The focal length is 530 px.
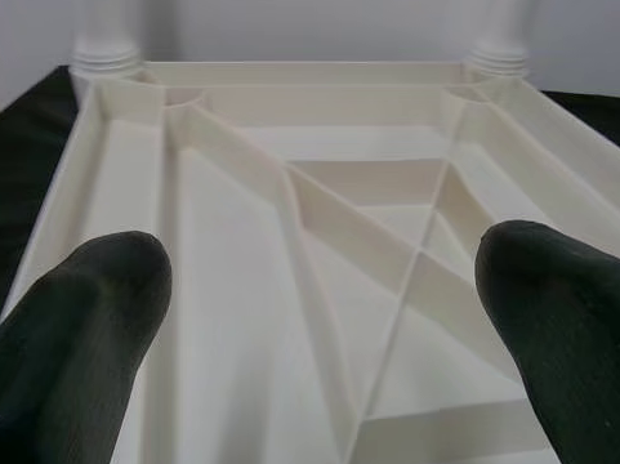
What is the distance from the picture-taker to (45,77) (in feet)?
1.49

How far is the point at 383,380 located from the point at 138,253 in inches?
5.72

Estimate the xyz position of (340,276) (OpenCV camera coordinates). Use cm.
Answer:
(1.5, 2.3, 26.5)

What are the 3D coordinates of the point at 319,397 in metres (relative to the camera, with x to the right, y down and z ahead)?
(0.003, 0.064, 0.201)

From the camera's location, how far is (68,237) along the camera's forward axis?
0.26 meters

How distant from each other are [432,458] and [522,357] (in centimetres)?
12.7

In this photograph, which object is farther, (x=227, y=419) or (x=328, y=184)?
(x=328, y=184)

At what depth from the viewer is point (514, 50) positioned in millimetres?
462

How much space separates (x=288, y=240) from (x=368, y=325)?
66mm

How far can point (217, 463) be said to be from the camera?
0.605ft

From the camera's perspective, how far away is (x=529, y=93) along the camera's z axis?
0.44 metres

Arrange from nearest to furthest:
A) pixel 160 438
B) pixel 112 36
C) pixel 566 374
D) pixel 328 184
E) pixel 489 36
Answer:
pixel 566 374
pixel 160 438
pixel 328 184
pixel 112 36
pixel 489 36

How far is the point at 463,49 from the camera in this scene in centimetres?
48.2

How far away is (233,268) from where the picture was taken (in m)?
0.27

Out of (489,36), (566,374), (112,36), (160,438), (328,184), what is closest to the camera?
(566,374)

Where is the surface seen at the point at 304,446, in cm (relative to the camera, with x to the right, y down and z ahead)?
(-0.2, 7.6, 18.6)

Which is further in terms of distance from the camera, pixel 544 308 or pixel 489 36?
pixel 489 36

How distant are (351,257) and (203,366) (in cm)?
9.7

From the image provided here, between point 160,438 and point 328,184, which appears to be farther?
point 328,184

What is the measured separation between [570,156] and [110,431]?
0.38 metres

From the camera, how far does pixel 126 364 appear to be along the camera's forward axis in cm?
8.2

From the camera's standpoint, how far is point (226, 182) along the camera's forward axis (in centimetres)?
33.1

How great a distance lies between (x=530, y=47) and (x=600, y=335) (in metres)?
0.48
